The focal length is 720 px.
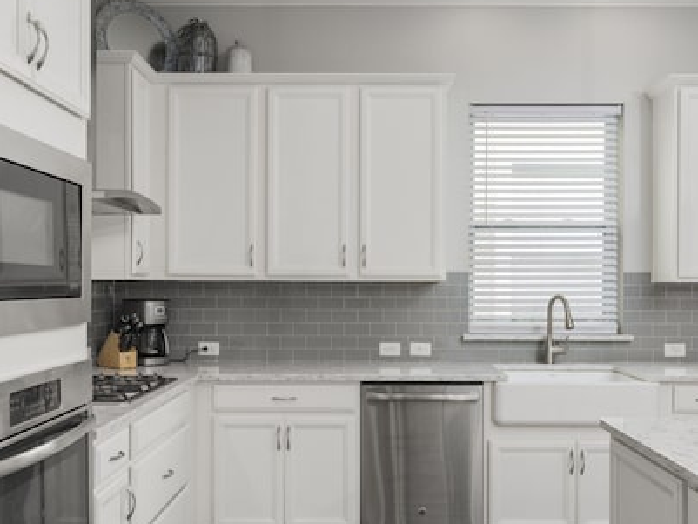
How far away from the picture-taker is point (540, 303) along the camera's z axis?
4205mm

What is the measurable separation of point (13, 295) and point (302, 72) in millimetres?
2861

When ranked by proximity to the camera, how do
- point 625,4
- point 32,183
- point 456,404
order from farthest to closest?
point 625,4
point 456,404
point 32,183

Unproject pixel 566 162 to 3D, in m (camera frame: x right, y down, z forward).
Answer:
(1.28, -0.58, 4.22)

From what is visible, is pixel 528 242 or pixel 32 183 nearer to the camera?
pixel 32 183

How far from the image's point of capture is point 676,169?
3.83 m

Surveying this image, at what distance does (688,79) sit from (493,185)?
1.15 meters

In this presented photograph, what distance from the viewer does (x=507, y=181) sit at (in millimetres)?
4224

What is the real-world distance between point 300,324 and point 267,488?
989 millimetres

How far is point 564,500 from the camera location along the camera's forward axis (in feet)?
11.4

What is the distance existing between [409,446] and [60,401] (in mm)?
2045

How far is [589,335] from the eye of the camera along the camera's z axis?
4.14 metres

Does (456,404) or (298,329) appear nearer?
(456,404)

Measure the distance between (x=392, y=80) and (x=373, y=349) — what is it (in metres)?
1.49

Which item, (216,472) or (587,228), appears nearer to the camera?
(216,472)

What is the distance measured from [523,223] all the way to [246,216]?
162cm

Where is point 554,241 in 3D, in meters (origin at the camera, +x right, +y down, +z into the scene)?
(1.21, -0.12, 4.22)

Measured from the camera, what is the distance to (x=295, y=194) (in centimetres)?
380

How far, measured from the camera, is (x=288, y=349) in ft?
13.5

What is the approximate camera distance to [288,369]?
3658 millimetres

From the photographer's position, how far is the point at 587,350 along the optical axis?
13.5ft

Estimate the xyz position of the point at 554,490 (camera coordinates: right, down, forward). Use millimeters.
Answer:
(1015, 1127, 3486)

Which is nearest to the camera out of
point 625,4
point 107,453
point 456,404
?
point 107,453
